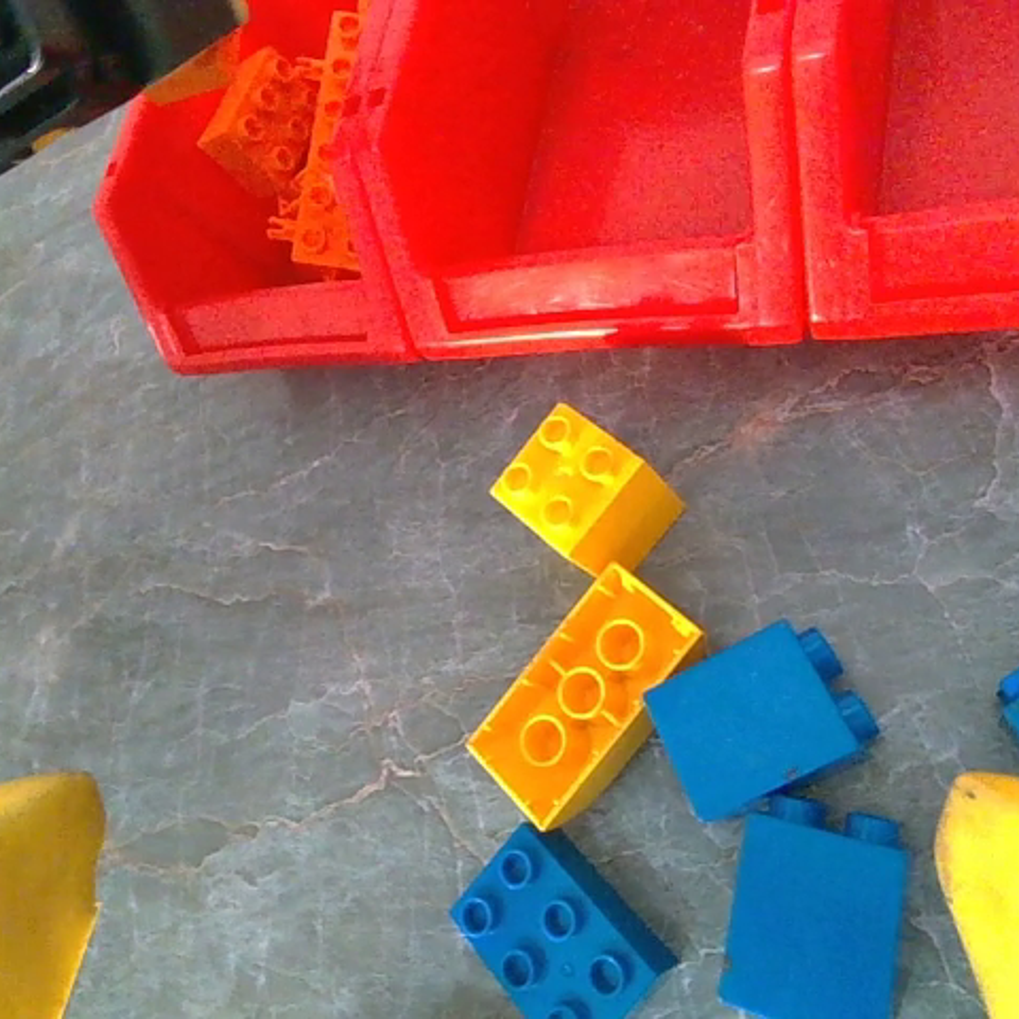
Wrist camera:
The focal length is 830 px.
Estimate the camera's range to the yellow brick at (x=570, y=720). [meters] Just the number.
0.216
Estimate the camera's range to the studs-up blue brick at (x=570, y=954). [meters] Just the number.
0.197
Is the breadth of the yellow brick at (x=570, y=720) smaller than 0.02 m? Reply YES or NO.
NO
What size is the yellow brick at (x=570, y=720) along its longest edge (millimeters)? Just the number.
64
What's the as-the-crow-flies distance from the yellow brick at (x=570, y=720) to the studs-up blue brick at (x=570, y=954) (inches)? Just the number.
2.1
